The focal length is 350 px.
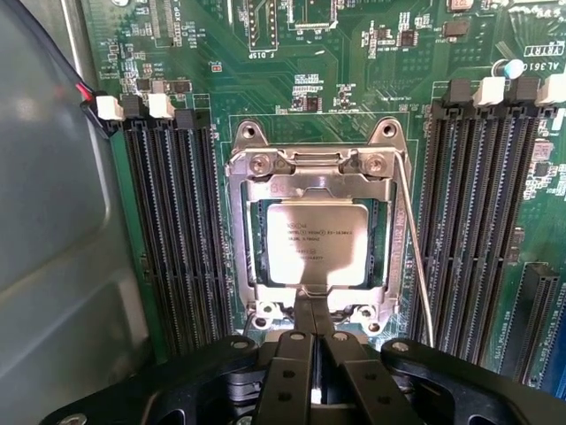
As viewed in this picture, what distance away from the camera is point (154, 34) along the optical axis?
13.4cm

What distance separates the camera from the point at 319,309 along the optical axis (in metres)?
0.142

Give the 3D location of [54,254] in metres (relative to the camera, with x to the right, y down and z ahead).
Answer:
(-0.084, 0.014, 0.126)

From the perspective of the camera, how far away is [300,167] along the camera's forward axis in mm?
141

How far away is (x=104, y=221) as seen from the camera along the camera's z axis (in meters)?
0.155

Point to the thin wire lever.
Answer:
(418, 266)

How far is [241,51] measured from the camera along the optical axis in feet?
0.436

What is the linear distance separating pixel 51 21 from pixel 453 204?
0.546ft

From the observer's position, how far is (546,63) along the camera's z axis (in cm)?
12.3

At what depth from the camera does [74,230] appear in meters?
0.137

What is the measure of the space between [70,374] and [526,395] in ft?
0.507

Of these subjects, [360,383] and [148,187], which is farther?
[148,187]

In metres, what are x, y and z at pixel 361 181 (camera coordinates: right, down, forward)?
(0.031, -0.014, 0.139)

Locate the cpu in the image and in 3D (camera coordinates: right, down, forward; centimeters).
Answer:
(311, 243), at (1.3, 1.2, 15.0)

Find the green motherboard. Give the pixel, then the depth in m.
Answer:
[353,81], 0.132 m

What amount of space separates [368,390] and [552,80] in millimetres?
110

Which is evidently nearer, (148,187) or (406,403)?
(406,403)

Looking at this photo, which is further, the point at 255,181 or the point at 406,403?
the point at 255,181

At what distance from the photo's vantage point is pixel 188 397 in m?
0.087

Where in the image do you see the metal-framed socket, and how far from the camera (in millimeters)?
(266, 189), 144 millimeters

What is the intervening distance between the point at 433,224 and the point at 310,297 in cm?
6.0
